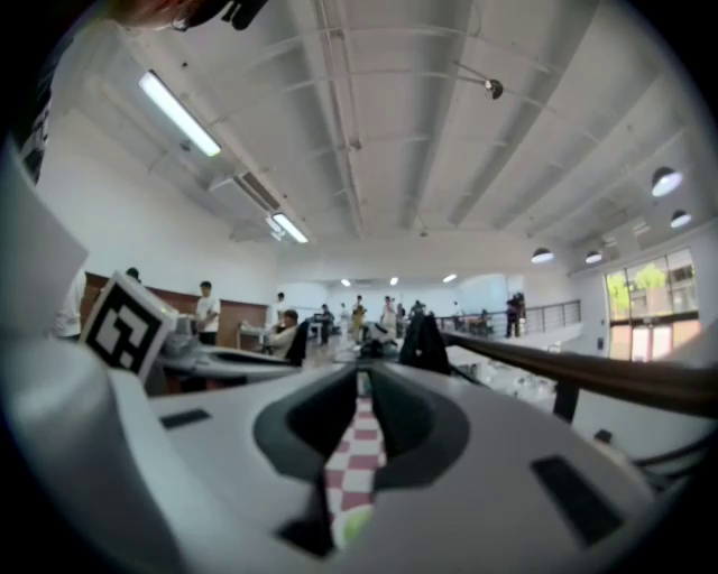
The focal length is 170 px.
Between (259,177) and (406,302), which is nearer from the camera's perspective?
(259,177)

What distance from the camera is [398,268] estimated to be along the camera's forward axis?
4718mm

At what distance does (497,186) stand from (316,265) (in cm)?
510.3

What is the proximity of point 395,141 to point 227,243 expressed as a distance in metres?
4.063

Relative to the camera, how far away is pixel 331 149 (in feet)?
6.971

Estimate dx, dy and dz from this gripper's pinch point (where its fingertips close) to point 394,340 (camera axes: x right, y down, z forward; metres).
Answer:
(0.352, 0.565, 1.681)

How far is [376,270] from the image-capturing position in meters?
4.802

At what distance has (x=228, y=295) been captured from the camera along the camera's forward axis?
10.906 feet

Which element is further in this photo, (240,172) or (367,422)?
(240,172)

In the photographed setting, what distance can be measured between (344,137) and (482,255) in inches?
183.75

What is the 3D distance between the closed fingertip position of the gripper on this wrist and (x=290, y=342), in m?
2.514

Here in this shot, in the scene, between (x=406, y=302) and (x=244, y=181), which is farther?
(x=406, y=302)

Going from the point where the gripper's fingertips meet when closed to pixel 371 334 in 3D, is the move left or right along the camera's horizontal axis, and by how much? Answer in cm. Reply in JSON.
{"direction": "right", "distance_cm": 10.1}

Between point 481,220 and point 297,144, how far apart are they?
483.8 centimetres

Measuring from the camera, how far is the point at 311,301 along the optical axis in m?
5.288

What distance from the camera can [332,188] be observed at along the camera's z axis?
3036mm

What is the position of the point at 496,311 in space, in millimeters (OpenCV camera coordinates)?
(4138, 838, 4414)

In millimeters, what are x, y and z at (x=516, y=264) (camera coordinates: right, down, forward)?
(4707, -618, 4107)

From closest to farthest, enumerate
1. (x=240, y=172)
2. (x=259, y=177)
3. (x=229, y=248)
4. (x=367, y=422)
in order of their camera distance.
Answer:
1. (x=367, y=422)
2. (x=240, y=172)
3. (x=259, y=177)
4. (x=229, y=248)

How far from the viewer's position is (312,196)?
3.182 metres

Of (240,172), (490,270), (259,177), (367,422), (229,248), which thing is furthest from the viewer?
(490,270)

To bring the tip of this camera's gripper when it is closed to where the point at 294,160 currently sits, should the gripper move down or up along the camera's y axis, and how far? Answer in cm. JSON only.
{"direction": "up", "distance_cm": 206.4}

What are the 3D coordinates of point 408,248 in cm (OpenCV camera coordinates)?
(132.0, -103.1, 469.7)

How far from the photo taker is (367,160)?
248.5cm

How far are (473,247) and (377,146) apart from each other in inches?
153.48

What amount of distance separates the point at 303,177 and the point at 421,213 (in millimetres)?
2938

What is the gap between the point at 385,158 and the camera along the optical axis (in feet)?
8.081
